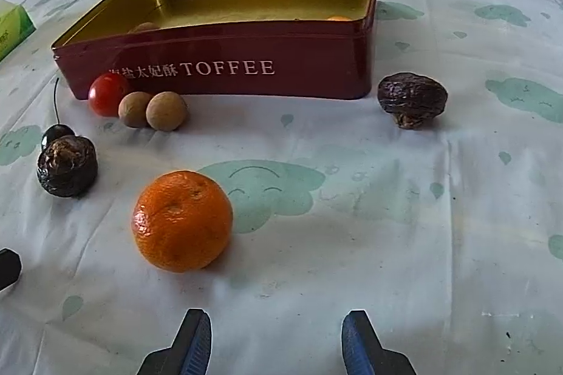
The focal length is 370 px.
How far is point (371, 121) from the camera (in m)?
0.197
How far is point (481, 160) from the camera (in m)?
0.172
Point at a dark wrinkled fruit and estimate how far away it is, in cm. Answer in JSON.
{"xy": [67, 165], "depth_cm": 18.2}
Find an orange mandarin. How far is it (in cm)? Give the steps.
Pixel: (182, 219)
Edges: (182, 170), (182, 272)
Apparent span = 272 - 170 = 102 px
True span ~ 4.1 cm
Depth = focal length * true span / apparent span = 370 * 4.1 / 102 = 14.9 cm
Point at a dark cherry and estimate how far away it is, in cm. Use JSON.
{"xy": [58, 133], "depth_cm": 20.4}
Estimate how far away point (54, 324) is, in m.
0.152
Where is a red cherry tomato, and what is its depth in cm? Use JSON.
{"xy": [106, 95], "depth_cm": 21.9}
